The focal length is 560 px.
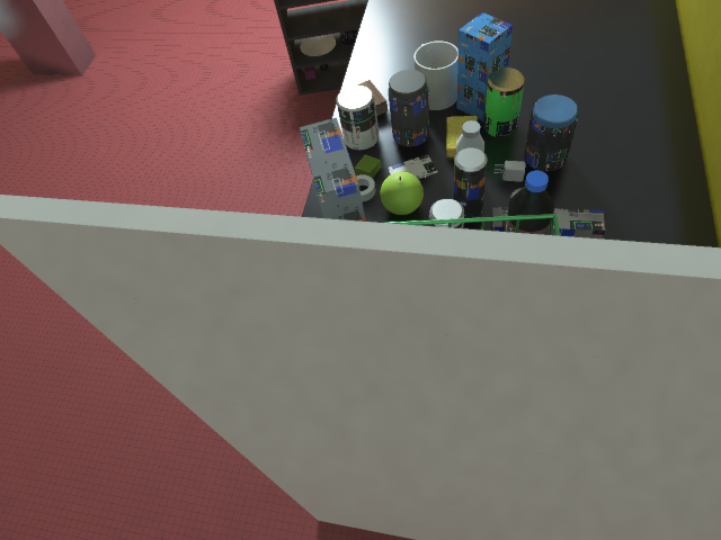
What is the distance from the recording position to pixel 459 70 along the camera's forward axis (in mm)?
1092

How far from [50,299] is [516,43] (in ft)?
5.719

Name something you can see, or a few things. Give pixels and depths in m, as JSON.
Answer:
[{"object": "card", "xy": [416, 167], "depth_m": 1.098}, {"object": "jar", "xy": [551, 132], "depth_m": 0.964}, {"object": "can", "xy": [358, 117], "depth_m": 1.067}, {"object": "box", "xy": [332, 171], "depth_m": 0.812}]

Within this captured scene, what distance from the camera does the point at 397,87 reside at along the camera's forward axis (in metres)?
1.029

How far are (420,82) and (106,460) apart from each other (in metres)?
1.385

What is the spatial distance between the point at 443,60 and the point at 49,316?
1599 millimetres

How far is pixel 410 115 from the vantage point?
1055 mm

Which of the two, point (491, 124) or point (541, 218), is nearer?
point (541, 218)

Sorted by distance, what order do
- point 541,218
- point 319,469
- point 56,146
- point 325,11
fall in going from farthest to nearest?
point 56,146
point 325,11
point 319,469
point 541,218

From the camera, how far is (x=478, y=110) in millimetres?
1129

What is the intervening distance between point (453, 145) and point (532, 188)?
0.326 m

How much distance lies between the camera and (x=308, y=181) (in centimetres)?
212.9

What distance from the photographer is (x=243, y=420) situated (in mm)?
723

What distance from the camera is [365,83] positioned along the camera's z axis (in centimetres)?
121.1

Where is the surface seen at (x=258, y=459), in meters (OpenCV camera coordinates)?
(-0.170, 0.316, 0.926)

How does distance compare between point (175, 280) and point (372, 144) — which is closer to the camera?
point (175, 280)

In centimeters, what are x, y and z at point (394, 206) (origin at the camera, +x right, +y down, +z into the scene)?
(6.2, -11.4, 99.5)

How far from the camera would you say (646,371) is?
15.42 inches
